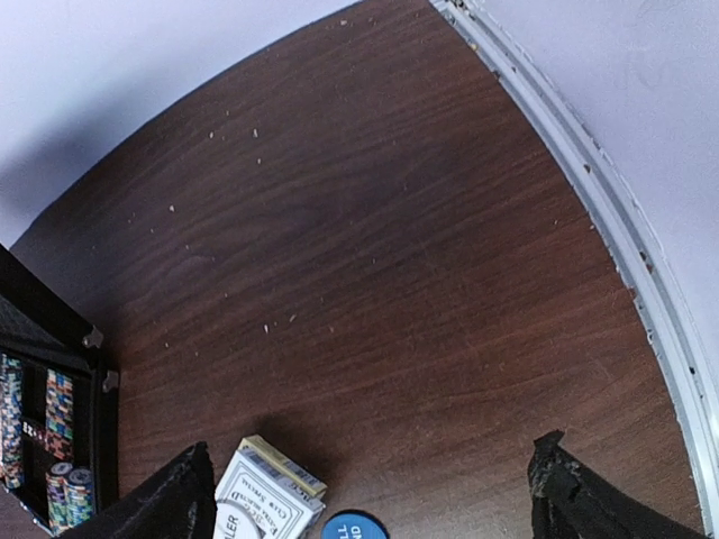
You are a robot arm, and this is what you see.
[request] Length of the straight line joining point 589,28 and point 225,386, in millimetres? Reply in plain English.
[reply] A string stretched from point 589,28 to point 225,386 would measure 398 mm.
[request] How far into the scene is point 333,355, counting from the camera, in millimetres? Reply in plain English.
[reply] The range from the camera to point 333,355 is 258 mm.
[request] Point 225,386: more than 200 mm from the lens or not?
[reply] Yes.
